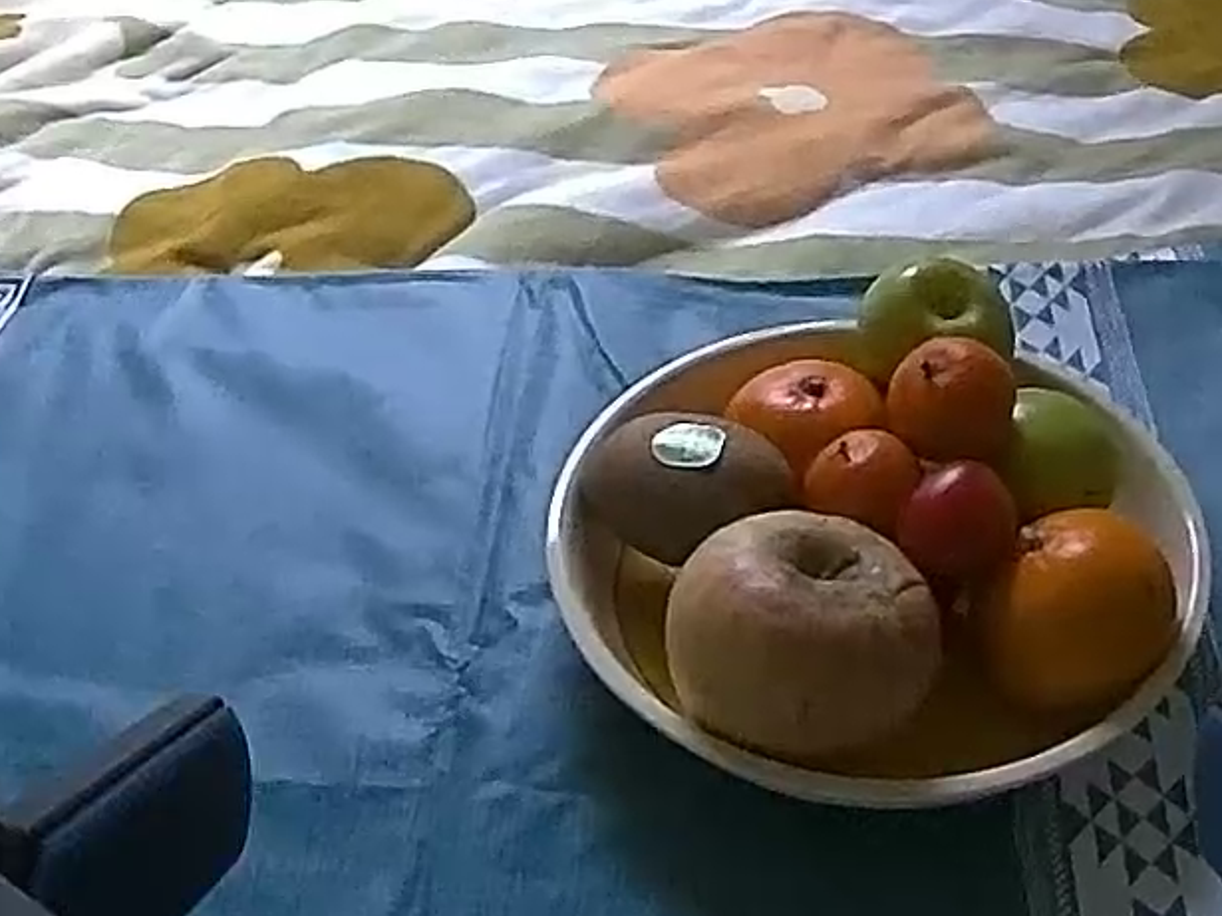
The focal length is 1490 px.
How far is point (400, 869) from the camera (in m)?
0.38
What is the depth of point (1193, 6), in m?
1.19
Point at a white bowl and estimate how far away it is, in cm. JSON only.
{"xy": [960, 756], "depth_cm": 38.8}
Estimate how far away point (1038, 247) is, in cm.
94.0
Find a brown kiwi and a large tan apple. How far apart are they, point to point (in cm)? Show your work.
Brown kiwi: at (672, 477), depth ≈ 42.7 cm
Large tan apple: at (805, 640), depth ≈ 36.6 cm
Offset in the image plane ≈ 5.0 cm
Depth offset = 42.7 - 36.6 = 6.1 cm
Total distance = sqrt(offset in the image plane^2 + depth offset^2) = sqrt(5.0^2 + 6.1^2) = 7.9 cm
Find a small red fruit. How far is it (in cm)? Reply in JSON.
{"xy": [960, 523], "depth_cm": 40.5}
